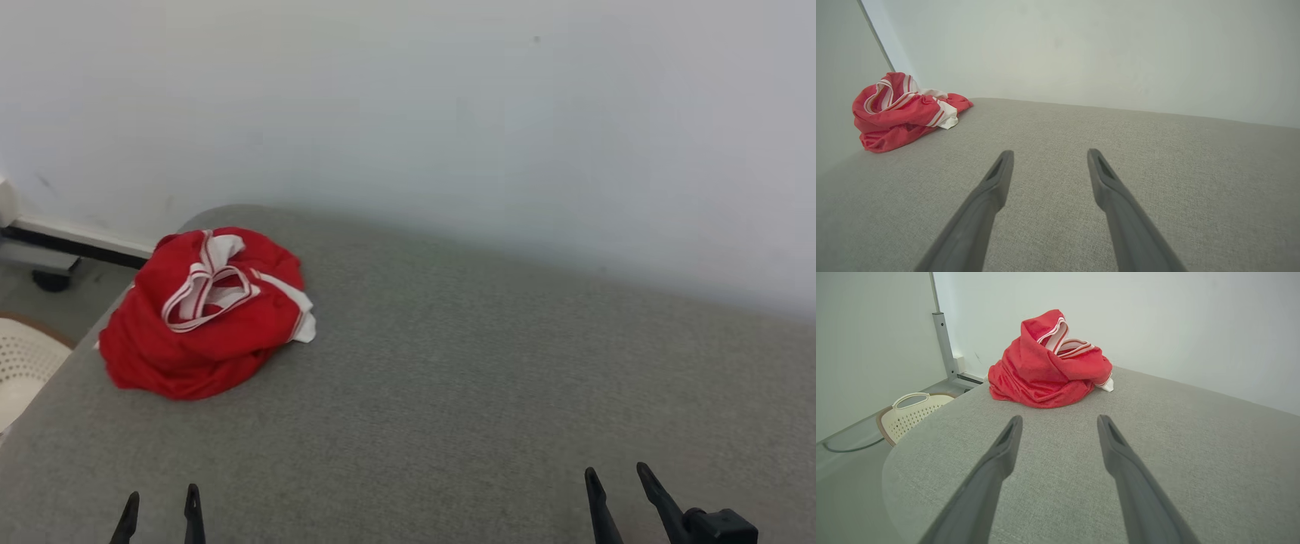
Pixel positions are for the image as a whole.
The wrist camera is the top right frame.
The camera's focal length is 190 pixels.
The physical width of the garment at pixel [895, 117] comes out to 8 in.
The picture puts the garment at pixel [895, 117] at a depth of 13 in.
